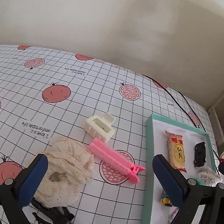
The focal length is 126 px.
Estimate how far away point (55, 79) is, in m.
0.32
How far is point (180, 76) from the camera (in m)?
0.43
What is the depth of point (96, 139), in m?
0.21
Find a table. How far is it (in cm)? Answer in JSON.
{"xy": [18, 93], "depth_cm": 26.5}
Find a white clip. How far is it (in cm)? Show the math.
Location: (100, 127)
Edges: (89, 117), (113, 134)
Size in pixels = sqrt((113 - 89)**2 + (134 - 117)**2) = 29 px
True size ~ 5.3 cm
Distance = focal length * true size / size in pixels = 126 * 5.3 / 29 = 23.0 cm
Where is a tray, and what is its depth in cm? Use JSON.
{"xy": [149, 142], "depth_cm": 24.1}
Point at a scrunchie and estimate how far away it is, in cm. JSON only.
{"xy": [67, 171], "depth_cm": 15.6}
